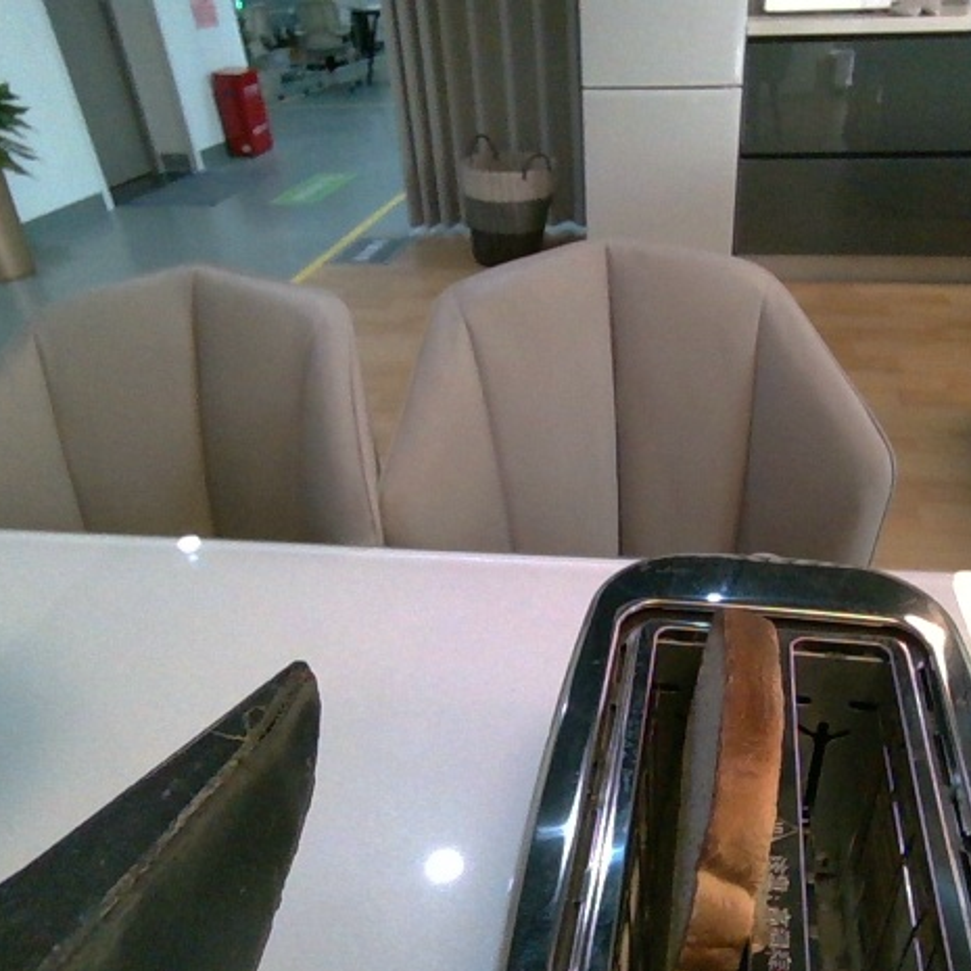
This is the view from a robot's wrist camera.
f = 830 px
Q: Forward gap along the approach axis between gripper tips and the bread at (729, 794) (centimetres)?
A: 8.0 centimetres.
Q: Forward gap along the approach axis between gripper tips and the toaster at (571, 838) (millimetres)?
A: 94 millimetres.
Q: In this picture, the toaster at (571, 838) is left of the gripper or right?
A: Left.
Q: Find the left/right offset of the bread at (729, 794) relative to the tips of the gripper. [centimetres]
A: Right 2.9 centimetres.
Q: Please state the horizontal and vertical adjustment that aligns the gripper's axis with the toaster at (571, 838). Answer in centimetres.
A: Left 1.4 centimetres / down 14.5 centimetres.
